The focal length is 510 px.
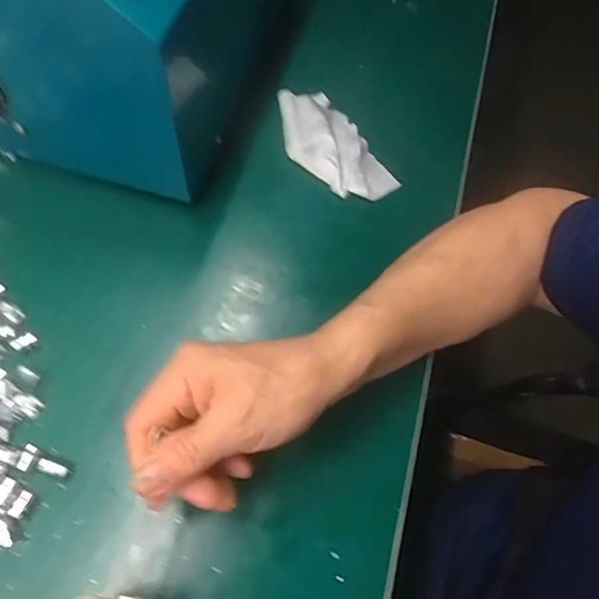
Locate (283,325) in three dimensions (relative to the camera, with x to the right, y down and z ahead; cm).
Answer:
(-1.2, 2.0, 39.9)

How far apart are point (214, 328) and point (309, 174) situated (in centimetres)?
16.8

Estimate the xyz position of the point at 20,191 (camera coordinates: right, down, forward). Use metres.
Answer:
(-0.228, -0.088, 0.419)

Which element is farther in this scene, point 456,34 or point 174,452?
point 456,34

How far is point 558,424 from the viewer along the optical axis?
0.692m

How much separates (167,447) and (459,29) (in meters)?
0.600

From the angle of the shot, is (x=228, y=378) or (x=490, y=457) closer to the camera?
(x=228, y=378)

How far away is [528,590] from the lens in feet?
1.129

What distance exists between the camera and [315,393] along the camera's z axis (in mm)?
279

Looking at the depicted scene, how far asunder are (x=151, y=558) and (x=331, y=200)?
1.002 feet

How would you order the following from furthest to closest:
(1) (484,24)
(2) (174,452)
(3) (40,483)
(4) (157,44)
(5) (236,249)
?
(1) (484,24)
(5) (236,249)
(3) (40,483)
(4) (157,44)
(2) (174,452)

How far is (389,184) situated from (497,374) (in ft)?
1.278

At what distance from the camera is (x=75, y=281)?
394mm

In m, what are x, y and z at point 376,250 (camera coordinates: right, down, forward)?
(0.066, -0.042, 0.434)

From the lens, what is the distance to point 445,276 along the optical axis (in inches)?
13.27

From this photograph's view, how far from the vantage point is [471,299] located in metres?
0.341

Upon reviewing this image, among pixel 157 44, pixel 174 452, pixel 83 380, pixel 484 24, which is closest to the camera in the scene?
pixel 174 452

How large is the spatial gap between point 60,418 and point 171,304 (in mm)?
110

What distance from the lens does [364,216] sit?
1.458ft

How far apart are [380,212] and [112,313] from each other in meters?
0.238

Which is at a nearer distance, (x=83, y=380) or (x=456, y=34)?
(x=83, y=380)

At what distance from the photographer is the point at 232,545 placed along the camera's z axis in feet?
1.061

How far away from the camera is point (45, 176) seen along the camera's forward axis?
0.428 m
